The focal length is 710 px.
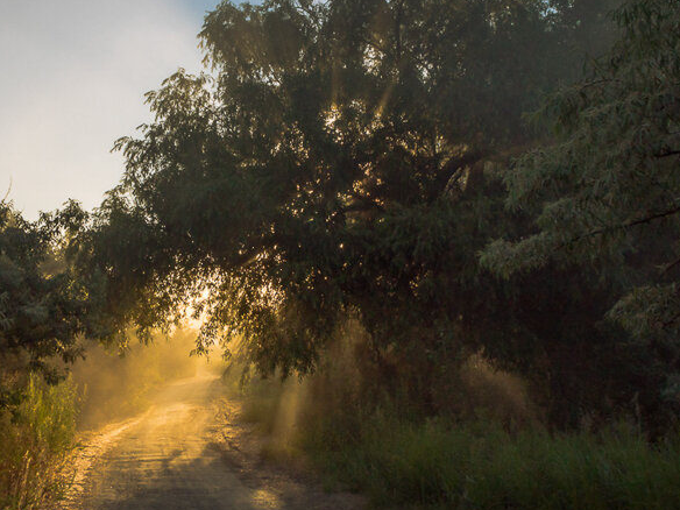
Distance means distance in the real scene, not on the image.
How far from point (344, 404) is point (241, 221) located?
5.78 meters

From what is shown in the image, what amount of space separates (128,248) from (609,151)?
10439mm

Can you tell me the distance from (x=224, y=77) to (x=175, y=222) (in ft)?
12.1

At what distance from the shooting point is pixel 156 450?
18023mm

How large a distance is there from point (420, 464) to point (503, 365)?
5.28 meters

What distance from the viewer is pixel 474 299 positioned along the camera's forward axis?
13.8 metres

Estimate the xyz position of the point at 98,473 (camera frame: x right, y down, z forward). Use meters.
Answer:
(-4.89, 4.41, 13.93)

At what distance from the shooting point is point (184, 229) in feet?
43.7

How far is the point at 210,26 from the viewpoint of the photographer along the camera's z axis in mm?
15266

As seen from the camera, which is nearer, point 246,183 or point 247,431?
point 246,183

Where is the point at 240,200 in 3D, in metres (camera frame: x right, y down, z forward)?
(-1.81, -0.98, 12.71)

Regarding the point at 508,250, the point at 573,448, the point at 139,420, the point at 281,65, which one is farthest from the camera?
the point at 139,420

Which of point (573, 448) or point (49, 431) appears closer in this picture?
point (573, 448)

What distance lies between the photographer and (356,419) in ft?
47.1

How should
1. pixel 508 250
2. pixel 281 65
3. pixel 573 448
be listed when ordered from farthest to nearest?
pixel 281 65 → pixel 573 448 → pixel 508 250

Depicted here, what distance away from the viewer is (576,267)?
13.4m

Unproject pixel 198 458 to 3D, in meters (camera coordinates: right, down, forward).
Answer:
(-3.37, 4.82, 16.56)

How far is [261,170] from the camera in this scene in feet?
44.4

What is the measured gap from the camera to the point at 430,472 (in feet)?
31.5

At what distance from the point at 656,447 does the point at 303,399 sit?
12.1 meters

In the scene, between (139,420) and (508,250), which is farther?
(139,420)

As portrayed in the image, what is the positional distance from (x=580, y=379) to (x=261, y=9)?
997 cm

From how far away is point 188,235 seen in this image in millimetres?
13623
